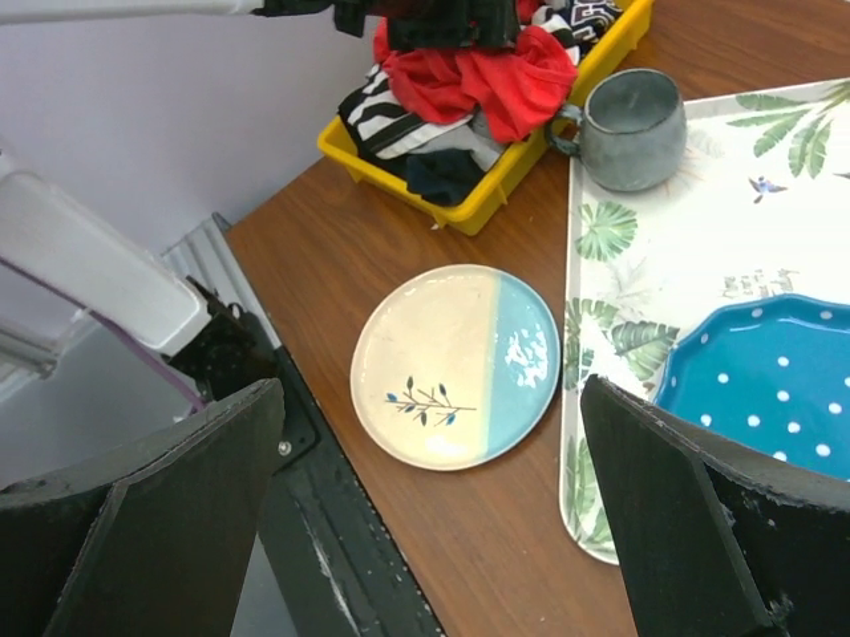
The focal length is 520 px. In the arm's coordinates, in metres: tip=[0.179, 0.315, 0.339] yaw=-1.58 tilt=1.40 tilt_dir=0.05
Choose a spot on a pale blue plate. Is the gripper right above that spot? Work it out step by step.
Pale blue plate: at (760, 374)
Where the gripper would land: (568, 537)
Error right in the picture ≈ 0.163 m
Error up in the picture ≈ 0.109 m
Picture right, in the arm's axes = (cos(yaw), sin(yaw)) = (cos(-1.58), sin(-1.58)) = (-0.009, -1.000)
Picture up, in the arm's axes = (-sin(yaw), cos(yaw)) = (1.000, -0.009)
Move = error right × picture right + error up × picture up = 0.163 × (-0.009, -1.000) + 0.109 × (1.000, -0.009) = (0.108, -0.164) m
Goal = tip + move = (0.179, 0.315) + (0.108, -0.164) = (0.287, 0.151) m
Distance to move = √(0.108² + (-0.164)²) = 0.196 m
Lined up (within 0.02 m)? 0.196 ≥ 0.02, so no
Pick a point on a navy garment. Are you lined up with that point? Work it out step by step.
Navy garment: at (441, 175)
Where the gripper would land: (568, 537)
Error right in the picture ≈ -0.071 m
Error up in the picture ≈ 0.323 m
Picture right, in the arm's axes = (cos(yaw), sin(yaw)) = (cos(-1.58), sin(-1.58)) = (-0.009, -1.000)
Picture up, in the arm's axes = (-sin(yaw), cos(yaw)) = (1.000, -0.009)
Move = error right × picture right + error up × picture up = -0.071 × (-0.009, -1.000) + 0.323 × (1.000, -0.009) = (0.324, 0.068) m
Goal = tip + move = (0.179, 0.315) + (0.324, 0.068) = (0.503, 0.383) m
Distance to move = √(0.324² + 0.068²) = 0.331 m
Lined up (within 0.02 m)? 0.331 ≥ 0.02, so no
